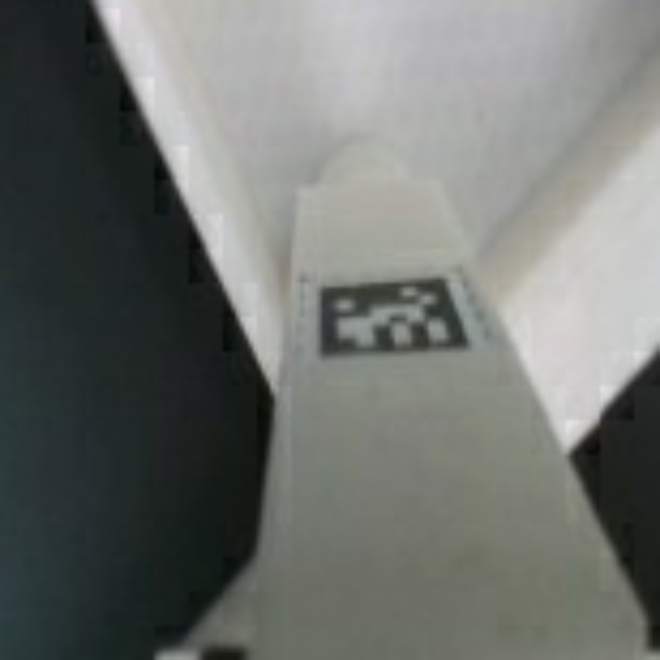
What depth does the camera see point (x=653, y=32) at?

17.1cm.

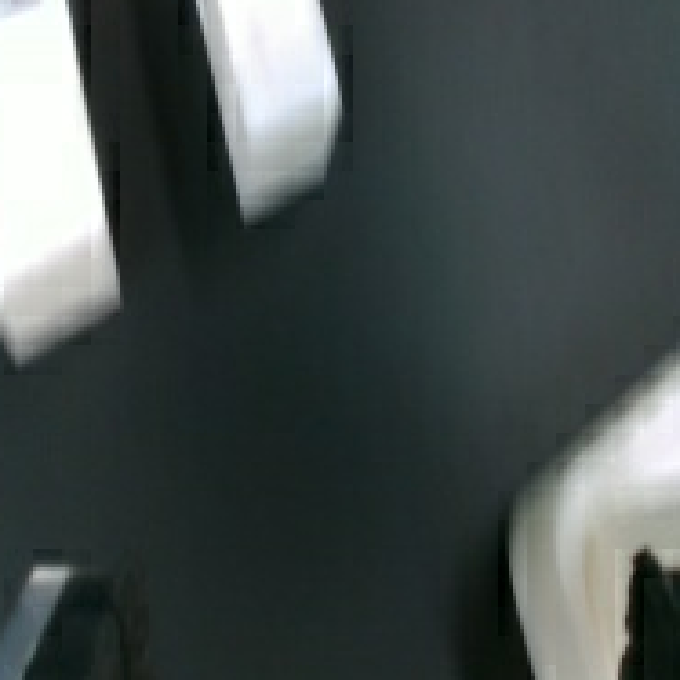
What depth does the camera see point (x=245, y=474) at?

18.1cm.

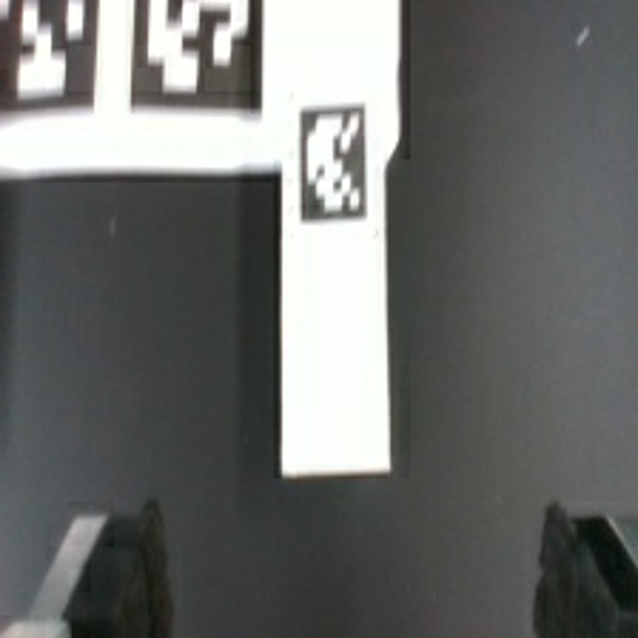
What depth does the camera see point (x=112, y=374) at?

15.5cm.

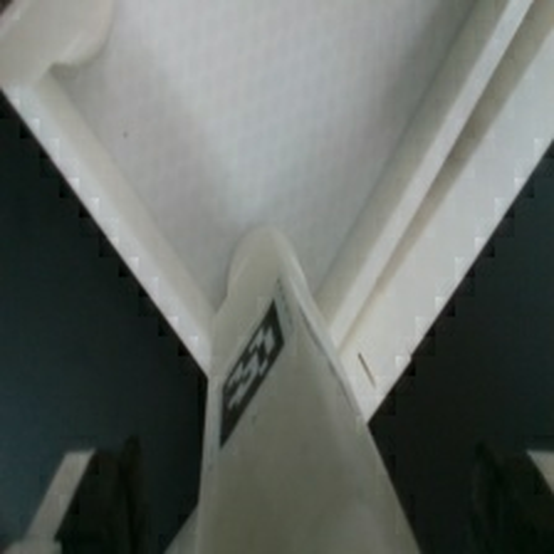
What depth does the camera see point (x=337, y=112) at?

16.9cm.

